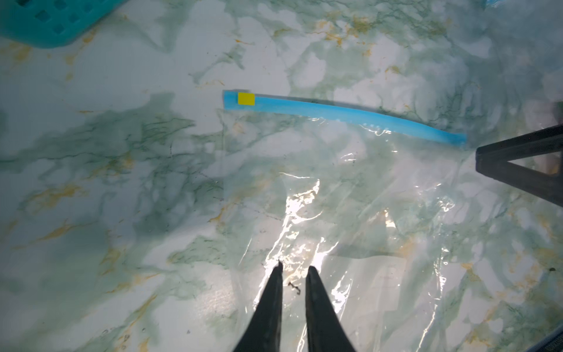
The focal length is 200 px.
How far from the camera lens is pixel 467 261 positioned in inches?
9.87

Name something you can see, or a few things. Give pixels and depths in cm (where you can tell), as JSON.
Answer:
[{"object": "yellow square", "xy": [246, 99], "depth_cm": 17.5}, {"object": "blue zipper strip", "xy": [350, 114], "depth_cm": 20.6}, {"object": "clear bag", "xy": [366, 198]}]

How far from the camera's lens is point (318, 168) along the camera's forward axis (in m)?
0.194

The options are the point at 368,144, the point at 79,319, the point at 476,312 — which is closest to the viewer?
the point at 79,319

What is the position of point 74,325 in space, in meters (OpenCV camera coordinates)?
(-0.148, 0.103, 0.135)

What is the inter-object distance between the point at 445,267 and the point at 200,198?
287 mm

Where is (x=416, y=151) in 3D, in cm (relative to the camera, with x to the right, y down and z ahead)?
(14.9, -1.5, 23.3)

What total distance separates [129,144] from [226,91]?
0.084m

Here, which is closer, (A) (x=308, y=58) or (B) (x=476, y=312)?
(A) (x=308, y=58)

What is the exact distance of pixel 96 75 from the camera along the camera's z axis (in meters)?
0.144

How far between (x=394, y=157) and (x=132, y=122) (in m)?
0.250

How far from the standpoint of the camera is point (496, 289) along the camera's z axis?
0.265 m

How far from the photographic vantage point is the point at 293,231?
0.184m

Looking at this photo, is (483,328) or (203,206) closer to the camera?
(203,206)

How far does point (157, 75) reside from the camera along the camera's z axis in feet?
0.513

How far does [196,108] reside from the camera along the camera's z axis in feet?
0.537

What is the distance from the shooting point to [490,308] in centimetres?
26.0

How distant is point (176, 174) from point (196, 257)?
0.065 metres
